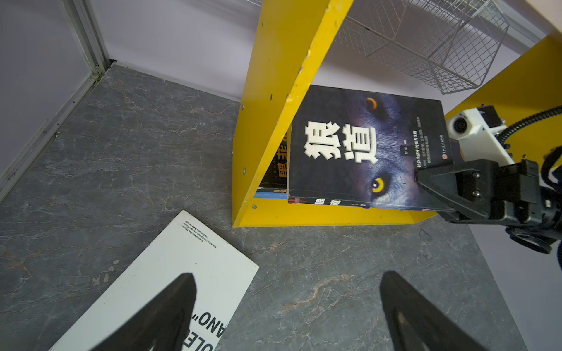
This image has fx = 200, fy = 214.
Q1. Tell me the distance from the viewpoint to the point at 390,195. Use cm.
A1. 24.0 centimetres

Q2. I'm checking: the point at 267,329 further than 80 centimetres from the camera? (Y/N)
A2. N

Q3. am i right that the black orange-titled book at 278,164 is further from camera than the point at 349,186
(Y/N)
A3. Y

